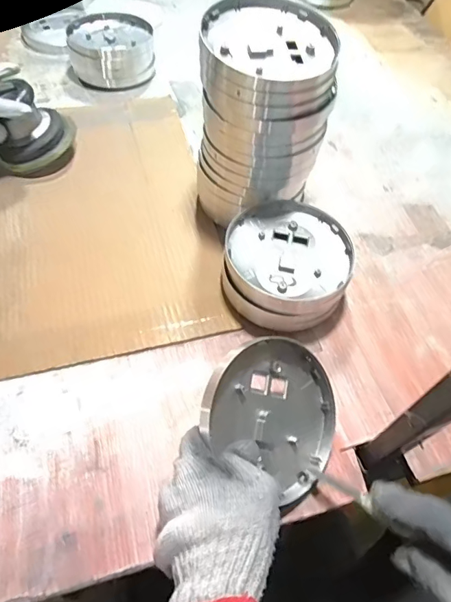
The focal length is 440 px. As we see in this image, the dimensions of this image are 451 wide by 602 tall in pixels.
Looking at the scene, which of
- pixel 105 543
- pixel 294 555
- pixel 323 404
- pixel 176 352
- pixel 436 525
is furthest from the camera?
pixel 294 555

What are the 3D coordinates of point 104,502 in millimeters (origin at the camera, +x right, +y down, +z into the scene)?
(-103, 171, 372)

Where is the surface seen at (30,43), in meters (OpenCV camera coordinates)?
(-0.335, -0.441, 0.757)

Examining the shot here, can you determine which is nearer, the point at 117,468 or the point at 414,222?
the point at 117,468

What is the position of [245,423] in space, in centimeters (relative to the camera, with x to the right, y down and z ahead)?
(1.7, 10.5, 37.5)

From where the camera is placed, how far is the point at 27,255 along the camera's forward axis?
506mm

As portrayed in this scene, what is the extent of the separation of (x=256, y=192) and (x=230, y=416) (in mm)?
266

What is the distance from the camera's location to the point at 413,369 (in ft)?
1.517

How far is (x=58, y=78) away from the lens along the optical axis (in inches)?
28.04

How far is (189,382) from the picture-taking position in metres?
0.439

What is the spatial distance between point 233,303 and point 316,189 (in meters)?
0.229

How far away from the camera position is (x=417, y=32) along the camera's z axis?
892 mm

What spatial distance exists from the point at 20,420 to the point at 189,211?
0.311m

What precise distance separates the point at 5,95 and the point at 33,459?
0.420 metres

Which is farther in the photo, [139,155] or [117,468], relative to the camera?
[139,155]

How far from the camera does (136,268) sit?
0.516 metres

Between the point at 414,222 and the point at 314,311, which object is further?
the point at 414,222

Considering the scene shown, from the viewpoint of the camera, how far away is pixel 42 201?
1.819ft

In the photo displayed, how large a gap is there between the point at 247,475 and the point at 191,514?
0.049 metres

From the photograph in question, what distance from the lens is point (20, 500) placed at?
1.207 ft

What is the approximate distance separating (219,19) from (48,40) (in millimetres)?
464

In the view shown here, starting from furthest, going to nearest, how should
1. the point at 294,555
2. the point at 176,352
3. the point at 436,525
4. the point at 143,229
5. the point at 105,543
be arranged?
the point at 294,555
the point at 143,229
the point at 176,352
the point at 105,543
the point at 436,525

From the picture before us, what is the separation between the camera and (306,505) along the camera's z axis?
38.4 centimetres
